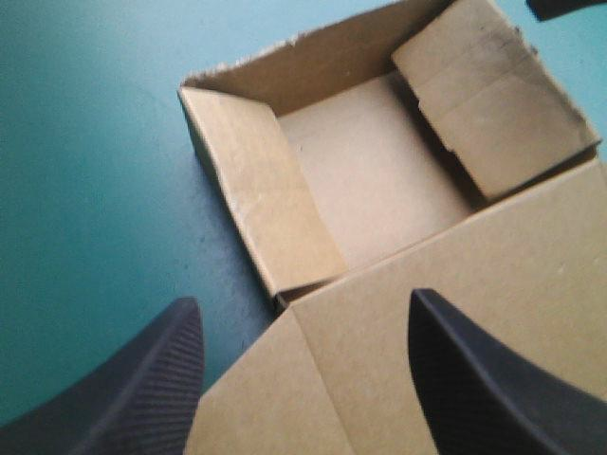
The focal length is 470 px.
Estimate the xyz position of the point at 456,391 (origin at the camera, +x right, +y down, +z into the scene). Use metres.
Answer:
(0.029, 0.035, 0.088)

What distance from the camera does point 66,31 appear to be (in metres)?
0.478

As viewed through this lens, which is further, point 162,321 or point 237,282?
point 237,282

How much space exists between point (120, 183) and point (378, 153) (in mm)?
242

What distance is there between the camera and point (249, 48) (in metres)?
0.490

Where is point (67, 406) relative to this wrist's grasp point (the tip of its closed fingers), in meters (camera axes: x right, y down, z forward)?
(-0.037, -0.001, -0.048)

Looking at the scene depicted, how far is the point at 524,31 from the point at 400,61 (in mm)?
184

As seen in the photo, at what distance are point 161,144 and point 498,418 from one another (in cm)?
41.4

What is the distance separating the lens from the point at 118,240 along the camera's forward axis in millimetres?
408

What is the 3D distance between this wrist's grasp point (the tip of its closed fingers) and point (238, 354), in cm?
28.4

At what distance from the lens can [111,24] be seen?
48.5cm

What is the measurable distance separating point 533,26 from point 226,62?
13.51 inches

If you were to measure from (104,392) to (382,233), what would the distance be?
366 millimetres

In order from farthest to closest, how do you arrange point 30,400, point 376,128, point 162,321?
point 376,128, point 30,400, point 162,321

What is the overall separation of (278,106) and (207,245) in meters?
0.143

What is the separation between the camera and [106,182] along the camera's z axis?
1.395 ft

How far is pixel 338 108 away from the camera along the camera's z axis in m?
0.469

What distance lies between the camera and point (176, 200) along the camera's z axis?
42.4 centimetres

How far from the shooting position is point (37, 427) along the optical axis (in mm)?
66

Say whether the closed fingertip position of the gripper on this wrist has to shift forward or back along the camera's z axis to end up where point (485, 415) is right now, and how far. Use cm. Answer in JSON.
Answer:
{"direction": "back", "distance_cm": 4.5}

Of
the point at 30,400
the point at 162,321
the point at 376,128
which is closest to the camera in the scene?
the point at 162,321

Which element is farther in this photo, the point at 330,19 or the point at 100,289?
the point at 330,19

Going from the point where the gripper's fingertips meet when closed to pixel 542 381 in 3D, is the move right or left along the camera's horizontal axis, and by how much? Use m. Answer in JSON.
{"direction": "right", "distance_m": 0.037}

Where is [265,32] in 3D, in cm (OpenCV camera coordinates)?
(-3.7, -18.2, 49.9)

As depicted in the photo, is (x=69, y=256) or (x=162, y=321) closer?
(x=162, y=321)

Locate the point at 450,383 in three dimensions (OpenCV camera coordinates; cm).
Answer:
(2.9, 3.5, 9.1)

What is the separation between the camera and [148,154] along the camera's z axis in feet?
1.435
